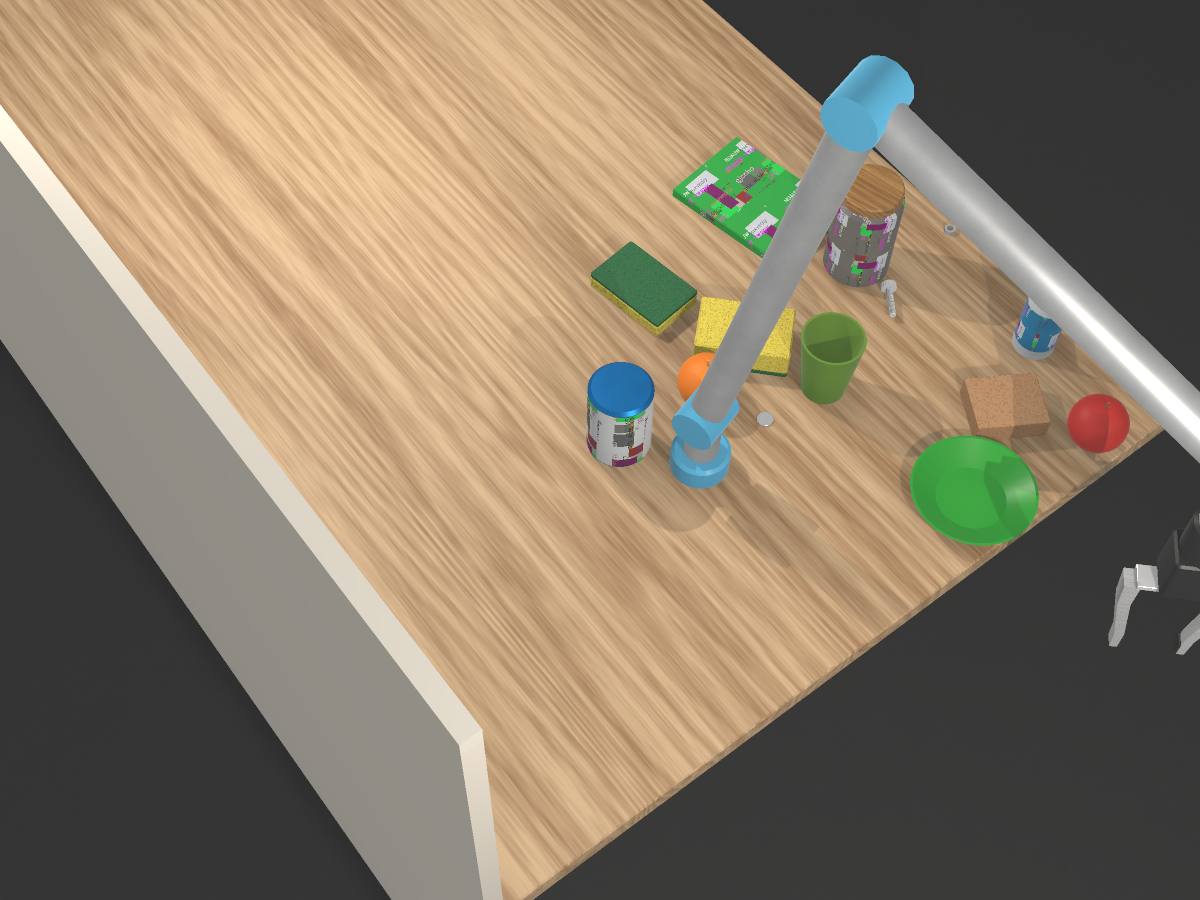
Tell me which of the jar near (865, 228) and the surface at (139, 5) sits nearer to the lens. Answer: jar near (865, 228)
Let me check the distance from the surface at (715, 444) to the box near (1005, 406). Report lengths in metres. Roughly is fine. Digits only. Answer: 0.4
In this photo, does the box near (1005, 406) lie less than 0.7 m from the point the shot was taken from? Return a boolean. Answer: False
Tell me the depth offset from the surface at (443, 734) to the can near (620, 413). Report lengths in metres. Roughly is fine. Digits only. Answer: 0.6
